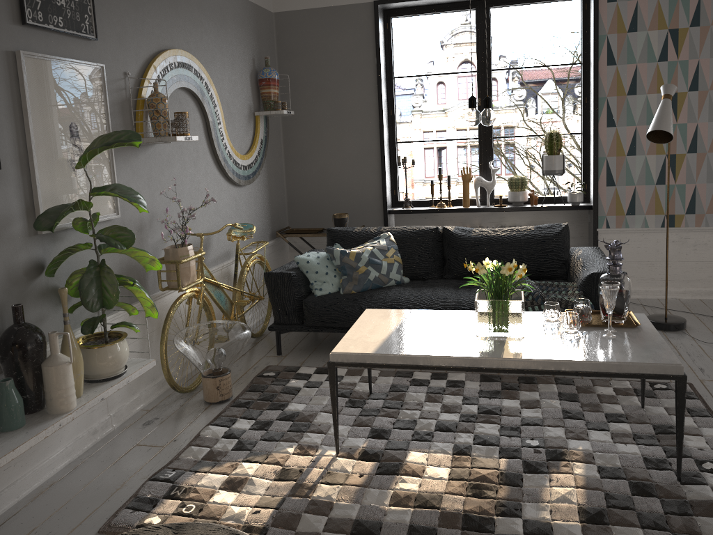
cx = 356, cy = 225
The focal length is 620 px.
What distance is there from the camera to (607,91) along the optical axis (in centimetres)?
503

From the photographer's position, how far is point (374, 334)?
295 centimetres

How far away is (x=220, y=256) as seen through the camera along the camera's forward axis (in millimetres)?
4503

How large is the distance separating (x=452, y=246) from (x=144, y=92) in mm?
2285

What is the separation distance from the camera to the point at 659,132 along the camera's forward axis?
413cm

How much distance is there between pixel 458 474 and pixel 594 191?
325 centimetres

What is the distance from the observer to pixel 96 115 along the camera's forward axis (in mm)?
3145

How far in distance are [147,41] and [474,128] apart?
3306cm

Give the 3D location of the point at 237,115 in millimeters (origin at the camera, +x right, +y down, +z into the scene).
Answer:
(-931, -858, 4833)

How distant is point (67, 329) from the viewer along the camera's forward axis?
8.65ft

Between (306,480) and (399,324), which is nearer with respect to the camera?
(306,480)

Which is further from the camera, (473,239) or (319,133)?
(319,133)

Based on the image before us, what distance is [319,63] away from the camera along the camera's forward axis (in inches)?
219

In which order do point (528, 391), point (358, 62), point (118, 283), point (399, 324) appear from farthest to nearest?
point (358, 62), point (528, 391), point (399, 324), point (118, 283)

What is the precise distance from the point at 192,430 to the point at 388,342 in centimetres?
117

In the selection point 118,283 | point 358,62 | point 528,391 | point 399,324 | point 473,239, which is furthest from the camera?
point 358,62

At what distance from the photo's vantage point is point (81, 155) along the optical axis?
9.19ft

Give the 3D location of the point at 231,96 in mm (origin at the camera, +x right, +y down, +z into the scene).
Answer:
(-959, -989, 4729)

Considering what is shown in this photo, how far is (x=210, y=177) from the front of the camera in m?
4.38

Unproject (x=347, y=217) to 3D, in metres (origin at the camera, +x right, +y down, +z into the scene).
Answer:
(-0.08, -0.07, 5.37)

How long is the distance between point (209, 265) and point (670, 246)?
12.2 feet

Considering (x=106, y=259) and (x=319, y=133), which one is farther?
(x=319, y=133)

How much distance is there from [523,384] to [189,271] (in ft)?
6.62
